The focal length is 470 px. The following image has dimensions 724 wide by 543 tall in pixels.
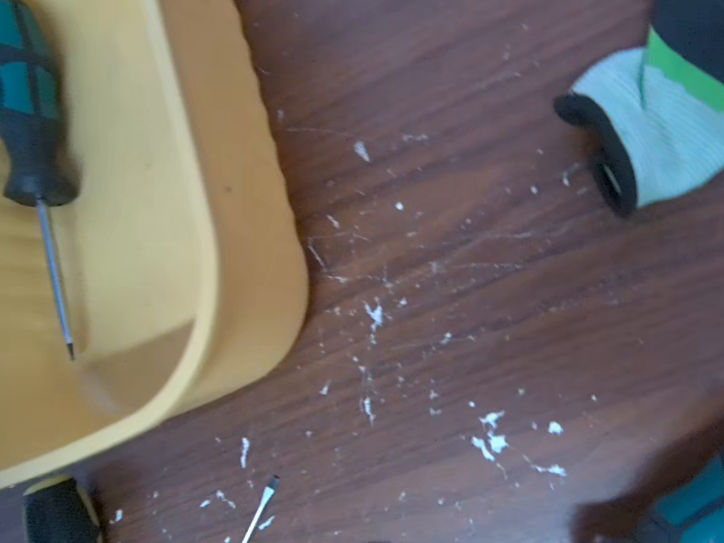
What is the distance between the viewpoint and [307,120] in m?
0.237

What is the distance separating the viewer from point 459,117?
19.9 cm

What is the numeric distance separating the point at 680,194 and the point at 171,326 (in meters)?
0.241

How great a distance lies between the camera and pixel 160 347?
0.872 feet

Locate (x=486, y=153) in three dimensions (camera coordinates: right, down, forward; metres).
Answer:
(0.053, -0.046, 0.192)

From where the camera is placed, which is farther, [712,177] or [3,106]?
[3,106]

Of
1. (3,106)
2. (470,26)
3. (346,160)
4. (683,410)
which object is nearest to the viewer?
(683,410)

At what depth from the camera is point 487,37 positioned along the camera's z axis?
0.645ft

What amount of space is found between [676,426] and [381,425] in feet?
0.389

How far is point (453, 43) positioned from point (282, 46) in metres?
0.088

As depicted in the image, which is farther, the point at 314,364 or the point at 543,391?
the point at 314,364

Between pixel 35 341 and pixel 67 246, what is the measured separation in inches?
1.98

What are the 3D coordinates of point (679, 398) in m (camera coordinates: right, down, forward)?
(0.114, 0.042, 0.145)

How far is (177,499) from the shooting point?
10.06 inches

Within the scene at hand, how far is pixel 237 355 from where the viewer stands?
18.1 cm

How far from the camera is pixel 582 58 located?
6.92 inches

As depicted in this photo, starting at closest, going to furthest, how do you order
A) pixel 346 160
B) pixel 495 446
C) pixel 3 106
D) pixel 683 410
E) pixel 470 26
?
pixel 683 410 → pixel 495 446 → pixel 470 26 → pixel 346 160 → pixel 3 106

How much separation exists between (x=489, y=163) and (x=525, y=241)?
0.035m

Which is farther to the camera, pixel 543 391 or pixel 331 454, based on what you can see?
pixel 331 454

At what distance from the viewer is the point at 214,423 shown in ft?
0.816

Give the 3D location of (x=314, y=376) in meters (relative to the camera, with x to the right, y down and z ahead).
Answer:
(-0.019, 0.045, 0.222)

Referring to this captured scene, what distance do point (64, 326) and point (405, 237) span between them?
0.605 ft

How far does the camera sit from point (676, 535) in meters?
0.120
